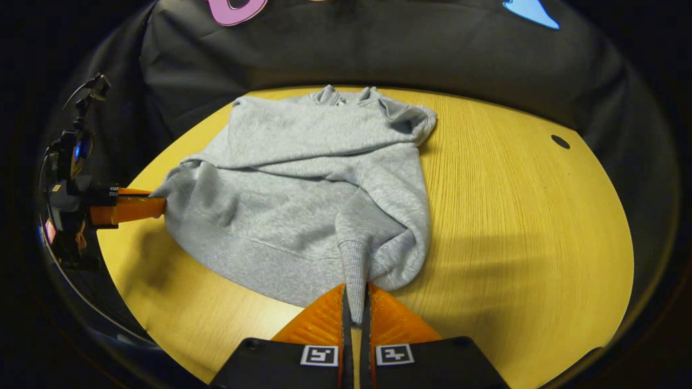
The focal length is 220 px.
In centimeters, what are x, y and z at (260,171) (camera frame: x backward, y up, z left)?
(-26.2, 3.5, 11.1)

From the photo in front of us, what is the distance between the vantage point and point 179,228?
0.657 ft

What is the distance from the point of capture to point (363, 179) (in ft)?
0.715

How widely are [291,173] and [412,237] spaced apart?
159 millimetres

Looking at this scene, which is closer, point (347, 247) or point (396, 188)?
point (347, 247)

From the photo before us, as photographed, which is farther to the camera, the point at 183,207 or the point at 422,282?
the point at 183,207

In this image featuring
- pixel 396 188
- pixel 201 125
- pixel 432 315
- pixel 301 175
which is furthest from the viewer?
pixel 201 125

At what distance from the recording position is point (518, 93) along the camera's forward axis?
1.150 ft

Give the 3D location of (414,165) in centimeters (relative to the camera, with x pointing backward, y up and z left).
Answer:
(-22.8, 3.7, -7.6)

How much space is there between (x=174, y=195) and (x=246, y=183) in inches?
4.33

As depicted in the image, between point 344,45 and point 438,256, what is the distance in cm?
55.7

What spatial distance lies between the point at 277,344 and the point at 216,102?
33.71 inches

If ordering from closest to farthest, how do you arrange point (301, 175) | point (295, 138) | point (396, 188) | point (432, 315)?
point (432, 315) → point (396, 188) → point (301, 175) → point (295, 138)

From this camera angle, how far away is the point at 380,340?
73 mm

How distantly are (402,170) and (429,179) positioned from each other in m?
0.037

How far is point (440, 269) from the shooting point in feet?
0.503

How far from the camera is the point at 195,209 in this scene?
217 millimetres

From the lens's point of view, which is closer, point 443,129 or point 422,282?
point 422,282

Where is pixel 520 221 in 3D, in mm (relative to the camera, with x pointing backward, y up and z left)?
(-170, -32, -185)

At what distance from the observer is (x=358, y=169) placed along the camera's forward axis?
0.228 meters

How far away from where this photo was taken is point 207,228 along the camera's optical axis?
7.97 inches

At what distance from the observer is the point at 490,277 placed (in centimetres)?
13.8

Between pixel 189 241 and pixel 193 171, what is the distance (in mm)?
142
